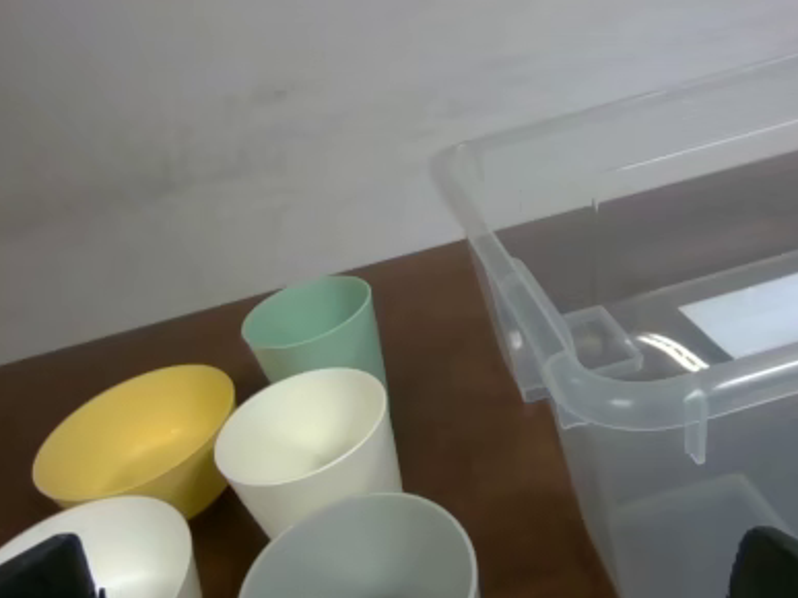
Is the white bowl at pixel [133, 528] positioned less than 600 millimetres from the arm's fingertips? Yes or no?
Yes
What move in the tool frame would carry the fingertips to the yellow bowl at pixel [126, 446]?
Left by 189 millimetres, then down by 183 millimetres, then forward by 282 millimetres
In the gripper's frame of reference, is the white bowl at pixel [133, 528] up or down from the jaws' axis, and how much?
Down by 158 millimetres
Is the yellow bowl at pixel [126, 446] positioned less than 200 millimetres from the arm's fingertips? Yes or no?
No
